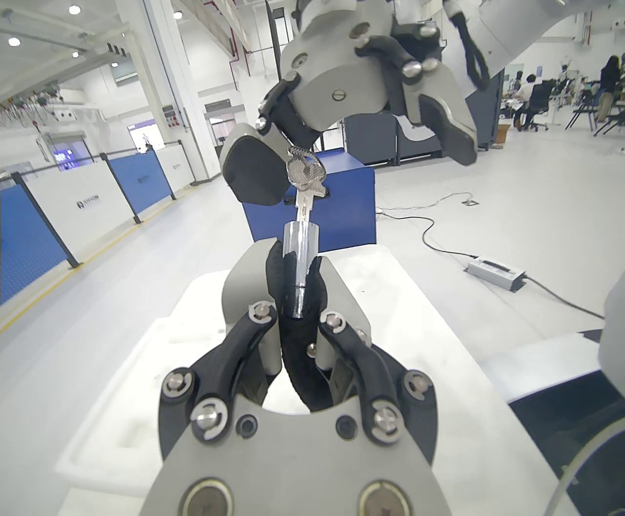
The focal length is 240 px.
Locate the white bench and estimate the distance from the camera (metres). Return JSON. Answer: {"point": [391, 313], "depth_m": 0.46}
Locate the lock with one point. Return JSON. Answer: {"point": [298, 274]}
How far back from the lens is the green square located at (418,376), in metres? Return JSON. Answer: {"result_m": null}
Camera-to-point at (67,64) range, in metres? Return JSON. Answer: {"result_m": 4.17}
